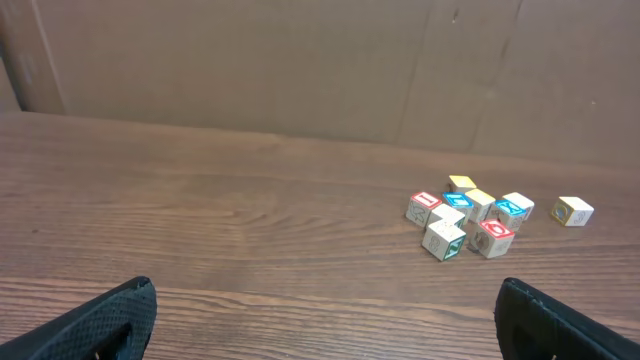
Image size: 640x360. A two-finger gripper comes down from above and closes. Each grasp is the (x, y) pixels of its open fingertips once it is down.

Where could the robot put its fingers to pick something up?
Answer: [[414, 244], [464, 227]]

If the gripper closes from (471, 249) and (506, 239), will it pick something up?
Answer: Yes

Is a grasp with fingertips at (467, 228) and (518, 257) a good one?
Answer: Yes

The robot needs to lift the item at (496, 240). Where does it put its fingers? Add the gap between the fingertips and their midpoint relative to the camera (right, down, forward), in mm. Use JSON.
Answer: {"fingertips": [[472, 226], [509, 264]], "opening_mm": 67, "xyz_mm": [197, 74, 379]}

